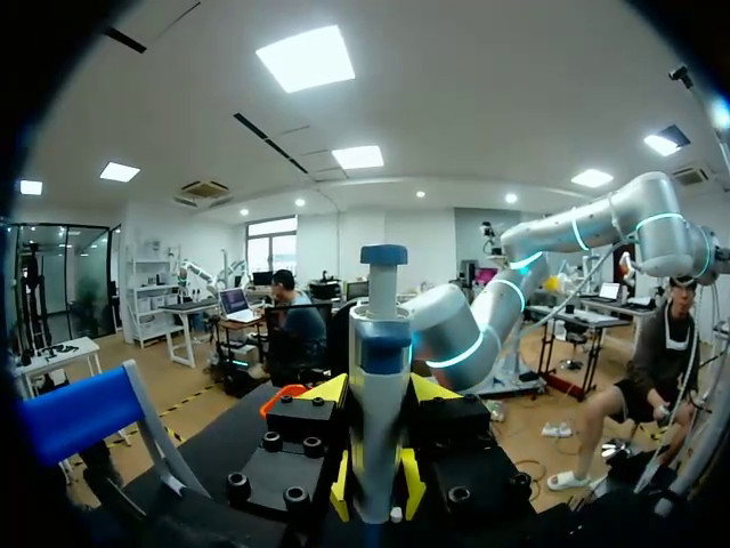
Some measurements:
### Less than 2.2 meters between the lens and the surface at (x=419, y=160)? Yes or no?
No

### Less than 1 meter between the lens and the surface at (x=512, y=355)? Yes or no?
No

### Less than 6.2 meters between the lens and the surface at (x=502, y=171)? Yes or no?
Yes

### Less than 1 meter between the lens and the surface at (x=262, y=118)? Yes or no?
No

